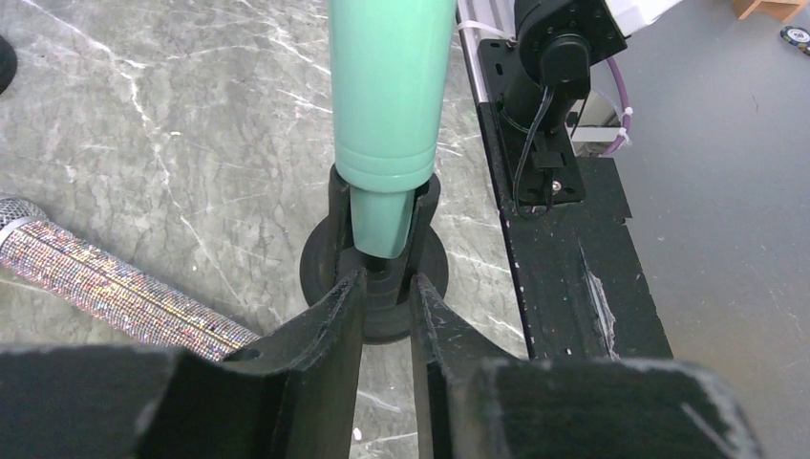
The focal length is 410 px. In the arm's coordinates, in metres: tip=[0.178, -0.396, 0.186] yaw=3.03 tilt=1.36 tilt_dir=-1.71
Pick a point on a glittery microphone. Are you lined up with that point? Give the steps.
Glittery microphone: at (49, 257)
Where the gripper would land, going straight down: (372, 363)
Gap right in the image ~ -0.211 m
Gap up in the image ~ 0.051 m
Image right, in the arm's axes = (cos(yaw), sin(yaw)) = (cos(3.03), sin(3.03)) = (-0.994, 0.111)
Image up, in the arm's axes = (-sin(yaw), cos(yaw)) = (-0.111, -0.994)
Move = gap right * image right + gap up * image up = -0.211 * (-0.994, 0.111) + 0.051 * (-0.111, -0.994) = (0.204, -0.074) m
Target = tip + move = (0.178, -0.396) + (0.204, -0.074) = (0.382, -0.470) m
Length of the move = sqrt(0.204**2 + (-0.074)**2) = 0.217 m
Lined up (within 0.02 m)? 0.217 >= 0.02, so no
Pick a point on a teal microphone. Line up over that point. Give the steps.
Teal microphone: at (389, 33)
Where the gripper would land, going straight down: (372, 363)
Gap right in the image ~ -0.006 m (measured in the arm's xy plane; from this camera angle, the point appears right of the landing spot)
Gap up in the image ~ 0.041 m
Image right, in the arm's axes = (cos(yaw), sin(yaw)) = (cos(3.03), sin(3.03)) = (-0.994, 0.111)
Image up, in the arm's axes = (-sin(yaw), cos(yaw)) = (-0.111, -0.994)
Move = gap right * image right + gap up * image up = -0.006 * (-0.994, 0.111) + 0.041 * (-0.111, -0.994) = (0.001, -0.041) m
Target = tip + move = (0.178, -0.396) + (0.001, -0.041) = (0.179, -0.437) m
Length of the move = sqrt(0.001**2 + (-0.041)**2) = 0.041 m
Lined up before the move (within 0.02 m)? 0.041 >= 0.02, so no
